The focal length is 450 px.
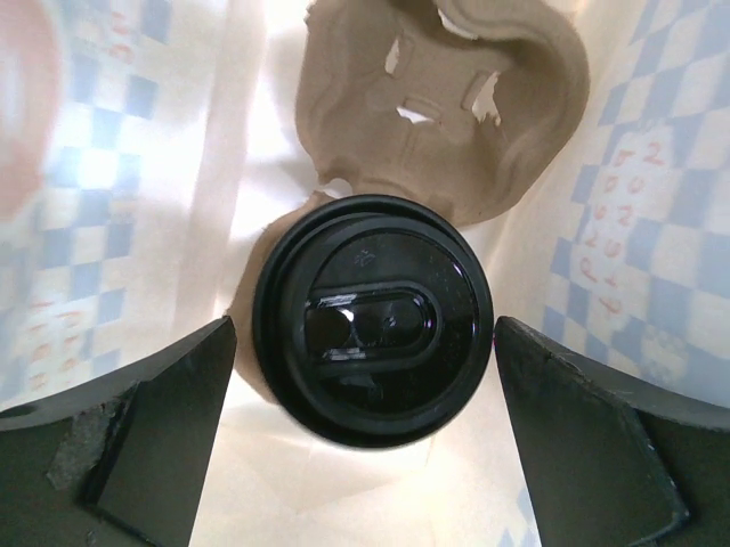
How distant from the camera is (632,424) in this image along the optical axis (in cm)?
7.2

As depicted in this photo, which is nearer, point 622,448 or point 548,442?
point 622,448

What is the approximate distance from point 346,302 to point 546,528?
8.1cm

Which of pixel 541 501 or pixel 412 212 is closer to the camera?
pixel 541 501

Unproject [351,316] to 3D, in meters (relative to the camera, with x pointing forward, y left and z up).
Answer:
(0.139, 0.006, -0.013)

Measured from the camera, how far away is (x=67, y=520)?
0.222 feet

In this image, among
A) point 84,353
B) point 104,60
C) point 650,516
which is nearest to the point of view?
point 650,516

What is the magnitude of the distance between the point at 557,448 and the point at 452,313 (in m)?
0.054

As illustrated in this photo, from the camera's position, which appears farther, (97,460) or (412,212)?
(412,212)

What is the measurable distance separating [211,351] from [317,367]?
0.032 meters

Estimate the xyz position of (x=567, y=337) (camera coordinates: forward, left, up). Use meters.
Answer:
(0.136, -0.061, -0.020)

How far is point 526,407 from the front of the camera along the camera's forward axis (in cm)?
12.0

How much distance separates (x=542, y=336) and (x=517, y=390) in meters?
0.018

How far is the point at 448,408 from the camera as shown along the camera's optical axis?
14.3cm

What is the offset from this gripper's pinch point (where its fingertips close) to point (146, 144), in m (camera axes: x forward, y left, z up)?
(0.003, 0.077, 0.063)

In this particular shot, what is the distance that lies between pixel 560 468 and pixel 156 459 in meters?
0.090

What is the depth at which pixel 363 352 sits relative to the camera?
140mm

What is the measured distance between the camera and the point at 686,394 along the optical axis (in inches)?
3.58

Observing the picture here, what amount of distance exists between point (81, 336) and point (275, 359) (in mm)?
73

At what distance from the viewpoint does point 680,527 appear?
0.212ft

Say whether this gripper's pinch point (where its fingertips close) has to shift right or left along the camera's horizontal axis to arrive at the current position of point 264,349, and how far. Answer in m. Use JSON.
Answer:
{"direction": "left", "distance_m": 0.031}

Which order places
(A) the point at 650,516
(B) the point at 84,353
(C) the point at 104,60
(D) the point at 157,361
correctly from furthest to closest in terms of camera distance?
(B) the point at 84,353
(C) the point at 104,60
(D) the point at 157,361
(A) the point at 650,516

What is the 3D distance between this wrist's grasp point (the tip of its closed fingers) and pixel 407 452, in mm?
159

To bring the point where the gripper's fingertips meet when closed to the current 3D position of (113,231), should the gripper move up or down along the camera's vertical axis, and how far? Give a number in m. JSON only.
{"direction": "up", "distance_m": 0.032}

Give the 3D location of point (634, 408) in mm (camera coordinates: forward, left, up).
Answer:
(74, -45, -23)

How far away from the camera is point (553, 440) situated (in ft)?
0.335

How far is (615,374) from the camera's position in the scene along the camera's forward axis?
0.310ft
